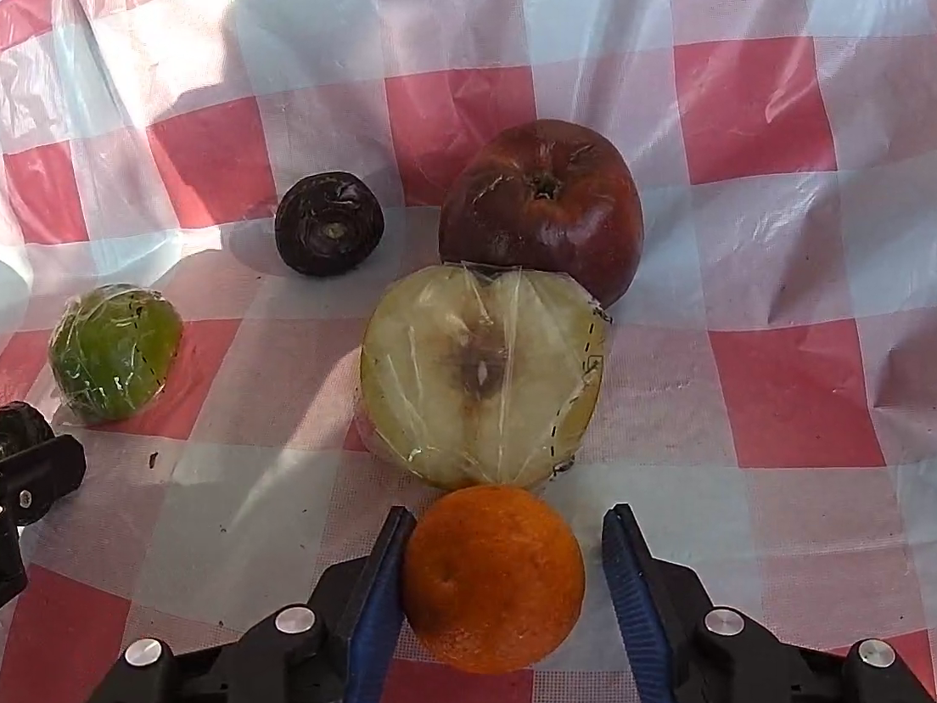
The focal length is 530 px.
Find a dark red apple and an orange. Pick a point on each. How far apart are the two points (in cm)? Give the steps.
Dark red apple: pixel (541, 210), depth ≈ 13.7 cm
Orange: pixel (495, 580), depth ≈ 8.7 cm
Offset in the image plane ≈ 8.3 cm
Depth offset = 13.7 - 8.7 = 5.0 cm
Total distance = sqrt(offset in the image plane^2 + depth offset^2) = sqrt(8.3^2 + 5.0^2) = 9.7 cm
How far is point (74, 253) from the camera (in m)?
0.19
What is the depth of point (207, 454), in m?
0.14
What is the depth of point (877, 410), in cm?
14.8
